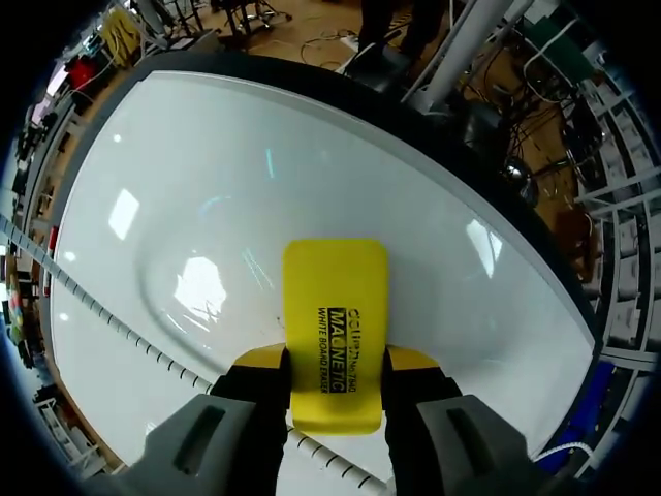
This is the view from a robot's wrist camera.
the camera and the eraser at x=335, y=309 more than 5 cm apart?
Yes
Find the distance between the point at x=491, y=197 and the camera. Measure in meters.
Somewhere near 0.137 m.
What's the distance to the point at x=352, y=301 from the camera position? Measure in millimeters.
Around 91 mm.
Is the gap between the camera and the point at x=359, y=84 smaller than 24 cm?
Yes
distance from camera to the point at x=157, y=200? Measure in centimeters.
Roughly 12.4 cm.
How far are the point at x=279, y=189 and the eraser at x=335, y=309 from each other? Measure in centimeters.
Around 8.2 cm, point to point.
